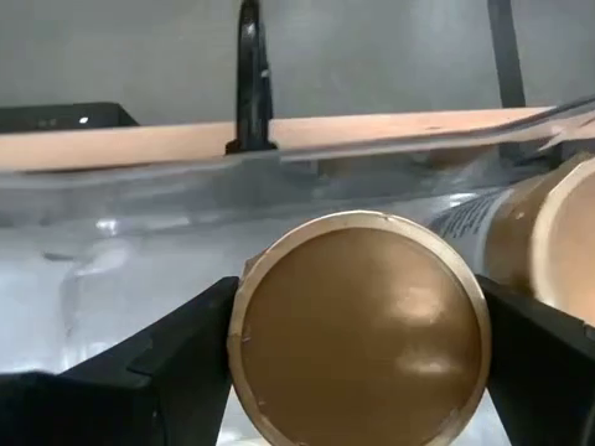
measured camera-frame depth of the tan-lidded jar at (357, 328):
3.6 inches
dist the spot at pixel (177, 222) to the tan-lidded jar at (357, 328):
5.7 inches
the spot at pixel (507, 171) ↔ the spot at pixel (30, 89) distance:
49.5 inches
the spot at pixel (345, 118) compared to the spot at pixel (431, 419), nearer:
The spot at pixel (431, 419)
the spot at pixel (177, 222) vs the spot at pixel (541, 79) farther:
The spot at pixel (541, 79)
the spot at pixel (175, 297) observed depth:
8.1 inches
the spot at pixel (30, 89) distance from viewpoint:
43.4 inches
